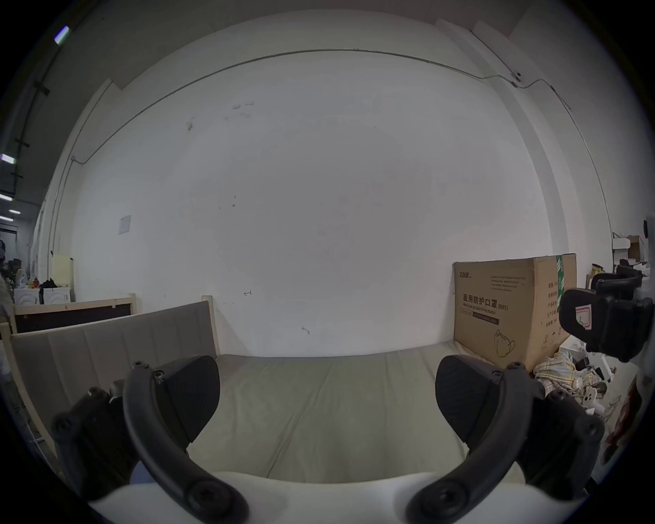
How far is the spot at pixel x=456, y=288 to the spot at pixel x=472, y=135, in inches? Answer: 48.1 inches
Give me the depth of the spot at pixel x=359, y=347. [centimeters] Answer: 103.1 centimeters
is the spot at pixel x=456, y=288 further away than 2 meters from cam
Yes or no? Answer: no
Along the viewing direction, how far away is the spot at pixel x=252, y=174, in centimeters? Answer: 109.5 centimeters
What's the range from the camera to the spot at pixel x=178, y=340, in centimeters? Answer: 68.6 centimeters
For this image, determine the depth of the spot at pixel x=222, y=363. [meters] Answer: 0.894 meters
